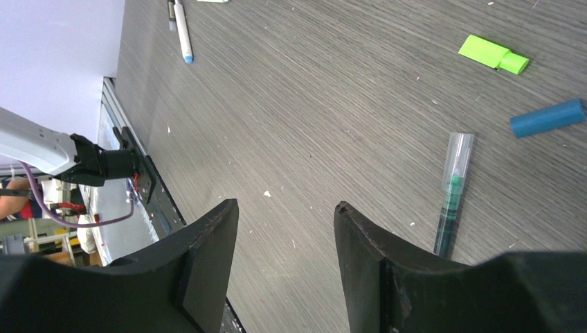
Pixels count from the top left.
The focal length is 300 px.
How far should the end effector advance along its axis to be level with the green pen at x=461, y=140? Tell me briefly.
=> Looks like 58 millimeters.
Relative to the gripper, how far over to the left or right is the green cap at x=480, y=50? Tell me briefly.
=> Just about 117 millimeters right.
Is the gripper more to the left than the green pen at x=461, y=140 is? Write 1 for yes and 0 for no.
=> 1
Relative to the gripper, how far over to the left or right is the white pen at x=180, y=15? Tell me briefly.
=> Estimate: 162 millimeters left.
Which way is the blue cap at x=561, y=114 from the fingertips, left or right, and how far? Tell me briefly.
=> That's 148 millimeters right.
